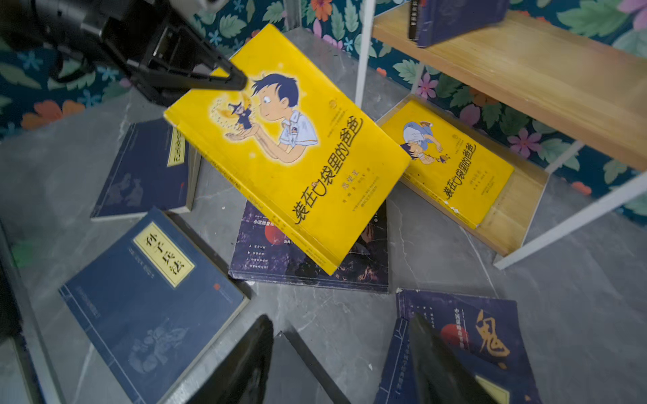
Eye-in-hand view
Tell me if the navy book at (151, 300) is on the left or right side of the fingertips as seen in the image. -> Left.
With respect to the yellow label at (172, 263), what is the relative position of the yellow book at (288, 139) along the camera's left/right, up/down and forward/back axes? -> Right: 16.3 centimetres; up: 13.5 centimetres; back: 6.0 centimetres.
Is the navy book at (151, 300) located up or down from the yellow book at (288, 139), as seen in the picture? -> Down.
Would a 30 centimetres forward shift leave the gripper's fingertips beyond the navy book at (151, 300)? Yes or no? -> Yes.
